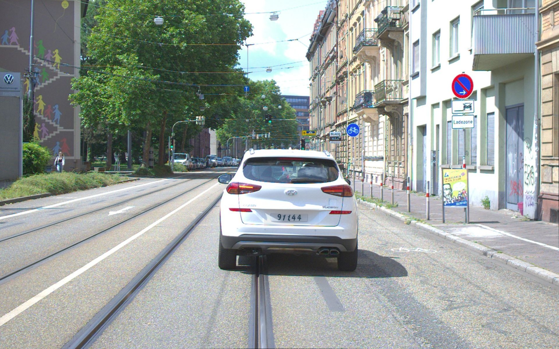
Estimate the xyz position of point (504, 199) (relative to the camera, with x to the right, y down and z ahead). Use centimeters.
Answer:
(638, 81, 2803)

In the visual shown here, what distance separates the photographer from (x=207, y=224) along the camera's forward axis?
2245 cm

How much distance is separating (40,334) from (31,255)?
22.1 feet

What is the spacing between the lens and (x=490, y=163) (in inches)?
1179

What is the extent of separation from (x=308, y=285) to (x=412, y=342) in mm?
3713

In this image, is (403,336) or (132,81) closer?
(403,336)

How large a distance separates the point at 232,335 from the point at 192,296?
239 cm

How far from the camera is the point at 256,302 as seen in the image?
34.3ft

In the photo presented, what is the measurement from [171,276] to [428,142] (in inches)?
1197

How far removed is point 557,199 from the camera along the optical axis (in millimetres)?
22893

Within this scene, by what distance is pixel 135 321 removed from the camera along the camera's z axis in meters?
9.05

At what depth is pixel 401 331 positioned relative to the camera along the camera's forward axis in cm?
884

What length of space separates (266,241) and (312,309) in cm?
243

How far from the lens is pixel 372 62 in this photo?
6306 cm

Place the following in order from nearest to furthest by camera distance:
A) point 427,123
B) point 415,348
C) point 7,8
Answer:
1. point 415,348
2. point 427,123
3. point 7,8

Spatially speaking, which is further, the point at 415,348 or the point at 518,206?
the point at 518,206

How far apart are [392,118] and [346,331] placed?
44.9 meters

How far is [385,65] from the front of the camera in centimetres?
5616

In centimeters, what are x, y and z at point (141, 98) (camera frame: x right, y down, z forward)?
(-956, -506, 6985)

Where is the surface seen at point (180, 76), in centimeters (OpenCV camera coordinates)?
(-709, -680, 7257)

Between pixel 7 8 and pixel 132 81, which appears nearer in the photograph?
pixel 132 81

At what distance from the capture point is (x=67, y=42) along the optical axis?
77.0 meters

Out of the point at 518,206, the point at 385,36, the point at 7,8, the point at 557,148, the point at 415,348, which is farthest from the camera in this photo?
the point at 7,8
